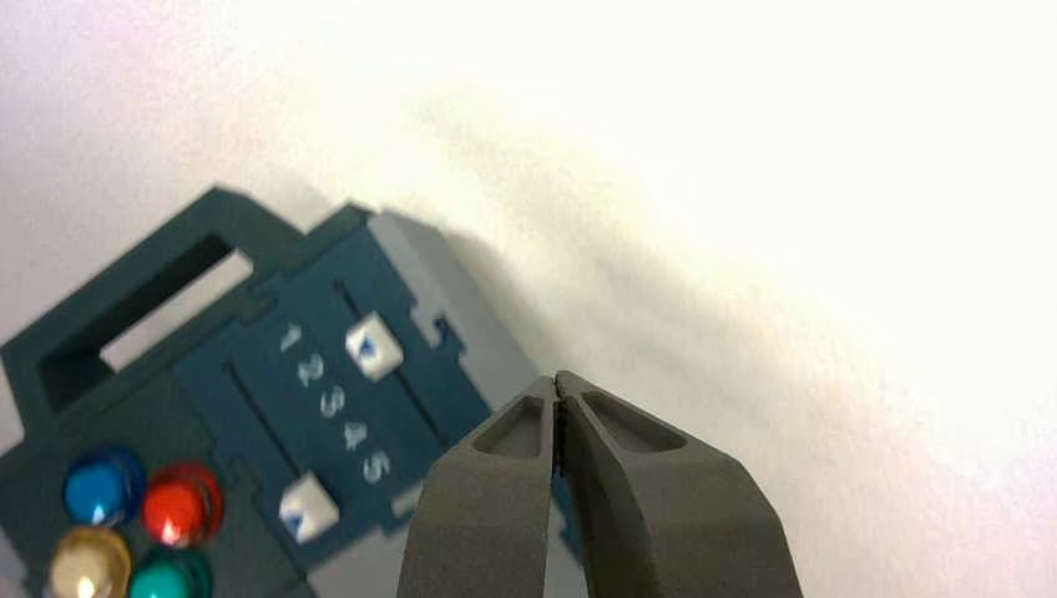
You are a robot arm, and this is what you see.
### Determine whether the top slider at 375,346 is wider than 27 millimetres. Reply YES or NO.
NO

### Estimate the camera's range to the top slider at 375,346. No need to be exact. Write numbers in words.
one hundred ninety-seven millimetres

